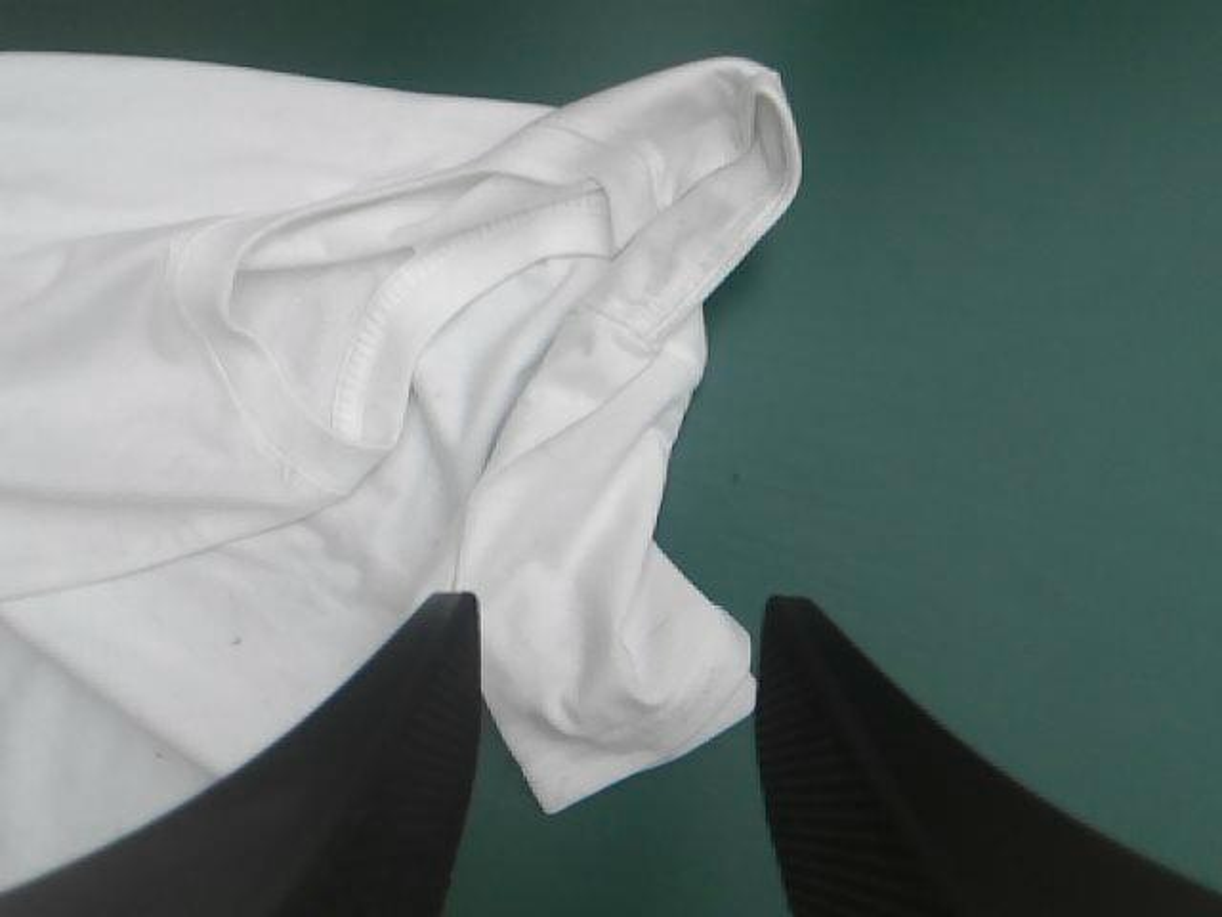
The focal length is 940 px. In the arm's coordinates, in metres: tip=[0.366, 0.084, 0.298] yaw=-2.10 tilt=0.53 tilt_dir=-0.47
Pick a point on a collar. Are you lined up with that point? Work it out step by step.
Collar: pixel (392, 335)
Going straight down, the gripper lands at: (631, 608)
Error right in the image: about -0.091 m
Error up in the image: about 0.098 m
Image right, in the arm's axes = (cos(yaw), sin(yaw)) = (cos(-2.10), sin(-2.10)) = (-0.505, -0.863)
Image up, in the arm's axes = (-sin(yaw), cos(yaw)) = (0.863, -0.505)
Move = error right * image right + error up * image up = -0.091 * (-0.505, -0.863) + 0.098 * (0.863, -0.505) = (0.131, 0.029) m
Goal = tip + move = (0.366, 0.084) + (0.131, 0.029) = (0.497, 0.113) m
Length of the move = sqrt(0.131^2 + 0.029^2) = 0.134 m
Lined up (within 0.02 m)? 0.134 >= 0.02, so no
